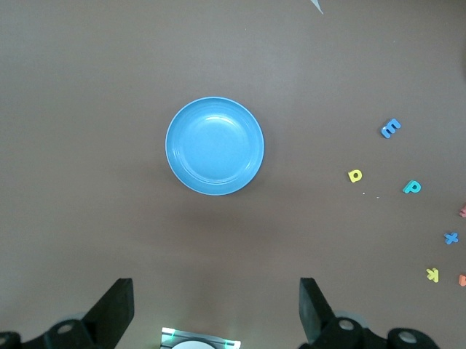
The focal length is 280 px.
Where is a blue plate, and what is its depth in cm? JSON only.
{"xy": [215, 145], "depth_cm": 57.9}
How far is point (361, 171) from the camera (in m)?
0.592
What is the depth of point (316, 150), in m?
0.585
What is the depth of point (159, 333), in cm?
69.4
